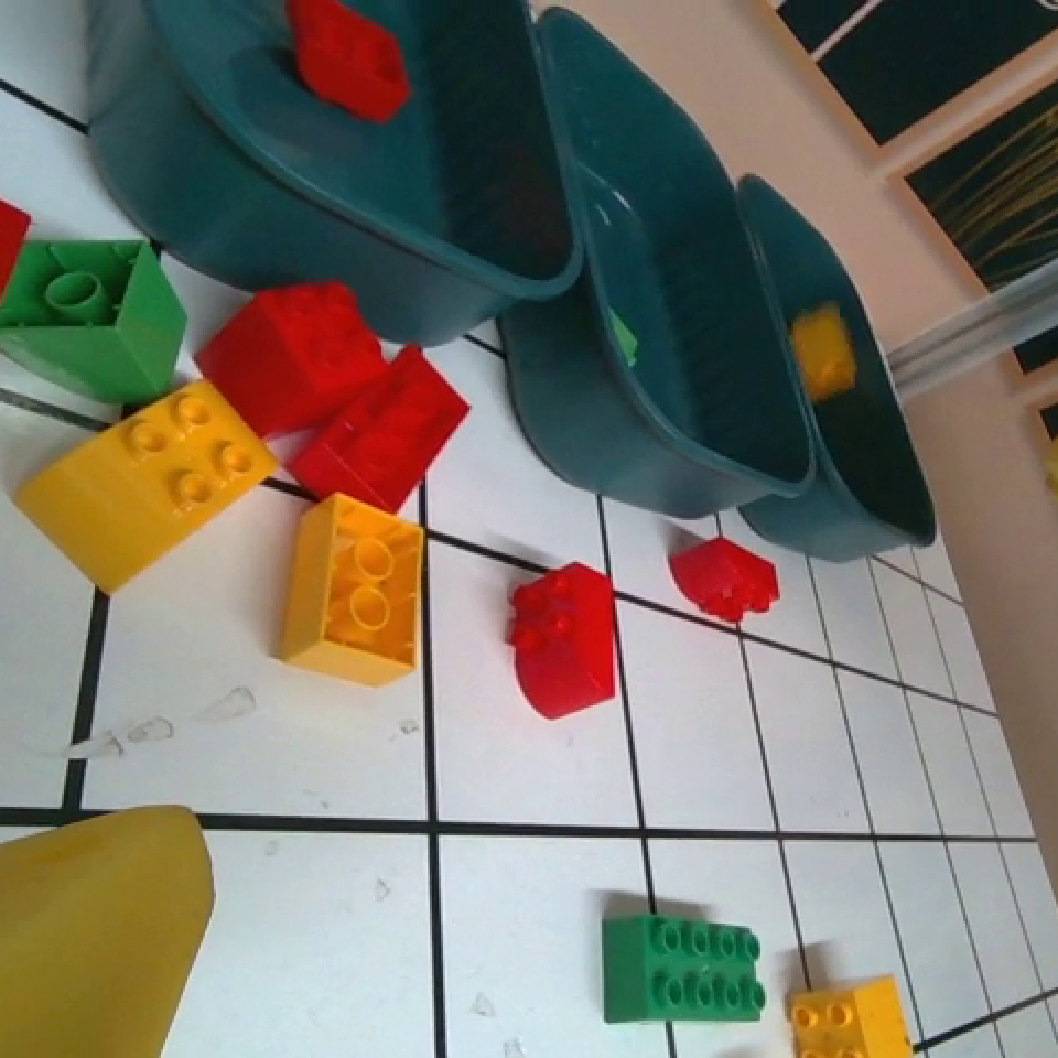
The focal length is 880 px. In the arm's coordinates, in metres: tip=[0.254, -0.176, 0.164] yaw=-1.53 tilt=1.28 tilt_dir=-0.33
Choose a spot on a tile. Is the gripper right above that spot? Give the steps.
Tile: at (527, 902)
Spot straight below the gripper: (42, 1005)
Error right in the image ≈ 0.130 m
Error up in the image ≈ 0.045 m
Image right, in the arm's axes = (cos(yaw), sin(yaw)) = (cos(-1.53), sin(-1.53)) = (0.041, -0.999)
Image up, in the arm's axes = (-sin(yaw), cos(yaw)) = (0.999, 0.041)
Move = error right × image right + error up × image up = 0.130 × (0.041, -0.999) + 0.045 × (0.999, 0.041) = (0.050, -0.128) m
Goal = tip + move = (0.254, -0.176) + (0.050, -0.128) = (0.304, -0.304) m
Distance to move = √(0.050² + (-0.128)²) = 0.137 m
Lined up (within 0.02 m)? 0.137 ≥ 0.02, so no
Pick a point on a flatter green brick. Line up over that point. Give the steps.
Flatter green brick: at (668, 968)
Spot straight below the gripper: (42, 1005)
Error right in the image ≈ 0.178 m
Error up in the image ≈ 0.030 m
Image right, in the arm's axes = (cos(yaw), sin(yaw)) = (cos(-1.53), sin(-1.53)) = (0.041, -0.999)
Image up, in the arm's axes = (-sin(yaw), cos(yaw)) = (0.999, 0.041)
Move = error right × image right + error up × image up = 0.178 × (0.041, -0.999) + 0.030 × (0.999, 0.041) = (0.037, -0.177) m
Goal = tip + move = (0.254, -0.176) + (0.037, -0.177) = (0.291, -0.353) m
Distance to move = √(0.037² + (-0.177)²) = 0.181 m
Lined up before the move (within 0.02 m)? 0.181 ≥ 0.02, so no
